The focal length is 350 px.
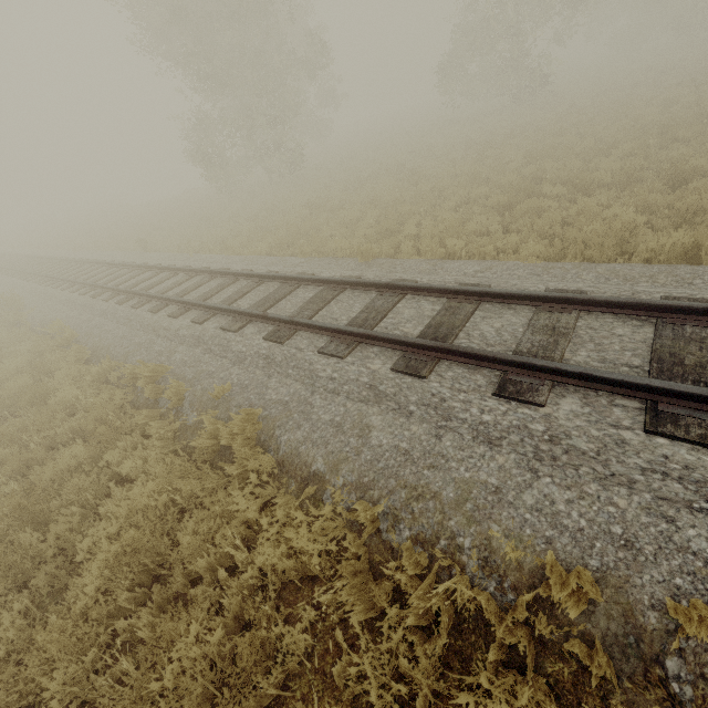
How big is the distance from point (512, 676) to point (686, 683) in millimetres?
1059

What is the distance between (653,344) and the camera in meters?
4.07

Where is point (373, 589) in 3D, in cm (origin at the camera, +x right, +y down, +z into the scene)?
(17, 206, 310)

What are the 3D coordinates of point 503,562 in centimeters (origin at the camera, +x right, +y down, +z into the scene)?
(127, 177, 301)

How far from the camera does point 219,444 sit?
5.23 meters

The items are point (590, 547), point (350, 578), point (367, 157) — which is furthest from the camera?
point (367, 157)

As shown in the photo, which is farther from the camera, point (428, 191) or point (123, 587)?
point (428, 191)

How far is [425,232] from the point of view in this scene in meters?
8.66

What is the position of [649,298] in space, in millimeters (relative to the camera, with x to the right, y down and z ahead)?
(4020, -759, 4809)

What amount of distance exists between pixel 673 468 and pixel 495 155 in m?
16.2

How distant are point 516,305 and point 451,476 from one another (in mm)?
3091

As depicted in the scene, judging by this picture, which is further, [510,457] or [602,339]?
[602,339]

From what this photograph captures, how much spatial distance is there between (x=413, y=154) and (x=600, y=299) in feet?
60.1

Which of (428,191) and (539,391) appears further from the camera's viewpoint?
(428,191)

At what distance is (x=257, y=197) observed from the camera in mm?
21547

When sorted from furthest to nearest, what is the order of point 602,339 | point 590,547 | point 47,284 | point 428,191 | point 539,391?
point 47,284
point 428,191
point 602,339
point 539,391
point 590,547

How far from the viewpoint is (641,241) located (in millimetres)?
6934

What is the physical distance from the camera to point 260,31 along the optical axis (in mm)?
18172

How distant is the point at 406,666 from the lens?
9.14ft

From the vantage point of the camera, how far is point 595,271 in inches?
233

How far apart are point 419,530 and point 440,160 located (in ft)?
60.1

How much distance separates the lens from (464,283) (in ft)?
20.6
